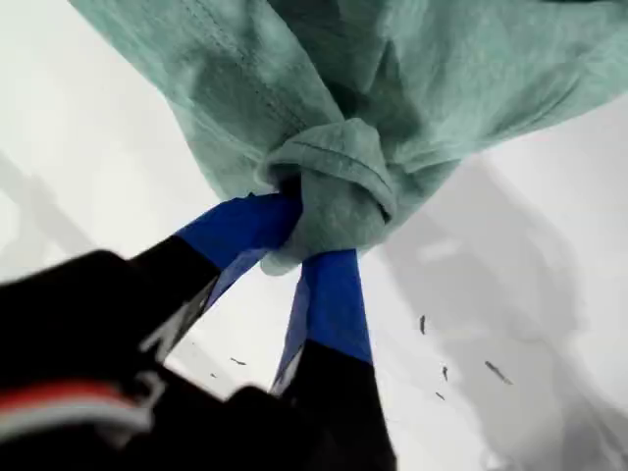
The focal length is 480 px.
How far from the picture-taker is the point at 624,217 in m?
0.159

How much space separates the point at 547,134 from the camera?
154 mm

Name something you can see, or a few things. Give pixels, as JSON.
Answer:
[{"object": "t-shirt", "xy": [339, 172]}]

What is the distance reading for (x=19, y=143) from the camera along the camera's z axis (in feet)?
0.918

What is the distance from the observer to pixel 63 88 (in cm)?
25.1

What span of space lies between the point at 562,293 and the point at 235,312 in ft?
0.568

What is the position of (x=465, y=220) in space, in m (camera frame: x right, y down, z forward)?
(0.058, -0.006, 0.182)

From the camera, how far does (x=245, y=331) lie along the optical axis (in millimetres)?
287

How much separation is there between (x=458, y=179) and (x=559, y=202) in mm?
34

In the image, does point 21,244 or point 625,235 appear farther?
point 21,244

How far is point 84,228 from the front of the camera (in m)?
0.301

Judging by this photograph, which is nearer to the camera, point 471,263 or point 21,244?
point 471,263

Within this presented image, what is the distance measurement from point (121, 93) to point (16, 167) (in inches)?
4.09

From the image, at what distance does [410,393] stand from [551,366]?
73 mm

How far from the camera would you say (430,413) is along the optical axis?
0.828 feet

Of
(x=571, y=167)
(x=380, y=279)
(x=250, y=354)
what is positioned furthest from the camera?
(x=250, y=354)

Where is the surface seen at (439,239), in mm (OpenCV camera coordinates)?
(51, 2, 192)

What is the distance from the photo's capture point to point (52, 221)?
12.19 inches
